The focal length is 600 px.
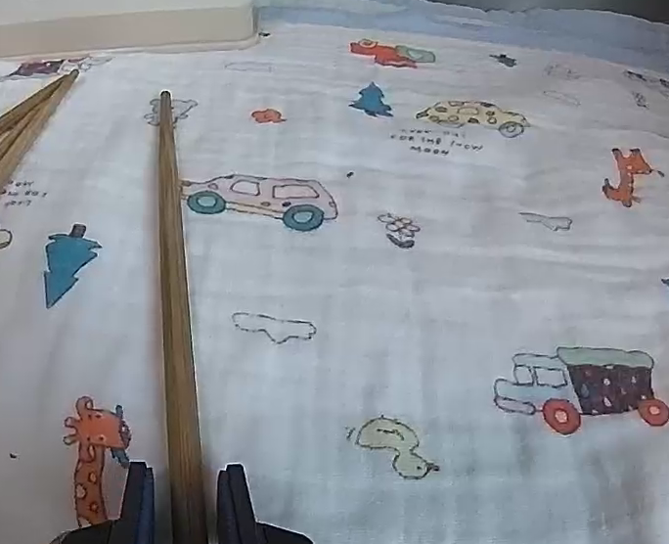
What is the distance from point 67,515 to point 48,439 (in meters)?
0.021

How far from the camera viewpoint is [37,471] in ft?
0.389

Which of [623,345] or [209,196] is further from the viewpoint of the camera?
[209,196]

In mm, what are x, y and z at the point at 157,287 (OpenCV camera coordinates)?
(-49, 4, 164)

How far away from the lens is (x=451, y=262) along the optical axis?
0.187 metres

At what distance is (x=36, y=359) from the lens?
14.1 centimetres

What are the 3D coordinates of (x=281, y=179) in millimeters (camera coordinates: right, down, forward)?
(-18, -32, 209)

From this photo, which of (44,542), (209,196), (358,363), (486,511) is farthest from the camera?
(209,196)

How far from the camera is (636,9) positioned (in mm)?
395

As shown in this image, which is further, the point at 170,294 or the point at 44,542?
the point at 170,294

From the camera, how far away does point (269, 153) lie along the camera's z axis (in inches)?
8.70

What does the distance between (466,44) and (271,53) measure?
11.9 centimetres

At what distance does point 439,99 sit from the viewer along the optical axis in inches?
10.62

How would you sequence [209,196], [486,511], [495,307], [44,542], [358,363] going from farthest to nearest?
[209,196]
[495,307]
[358,363]
[486,511]
[44,542]

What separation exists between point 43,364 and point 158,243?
0.176 feet

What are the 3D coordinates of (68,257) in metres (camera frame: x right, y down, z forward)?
(-0.079, -0.005, 0.168)

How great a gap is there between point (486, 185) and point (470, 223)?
0.027 m

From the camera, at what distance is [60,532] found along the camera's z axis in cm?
10.9

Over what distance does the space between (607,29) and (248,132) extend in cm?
31.5

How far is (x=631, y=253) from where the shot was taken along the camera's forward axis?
0.204 metres

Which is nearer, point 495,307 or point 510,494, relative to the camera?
point 510,494

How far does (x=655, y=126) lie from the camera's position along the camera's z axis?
291mm

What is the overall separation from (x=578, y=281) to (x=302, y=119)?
0.124 m
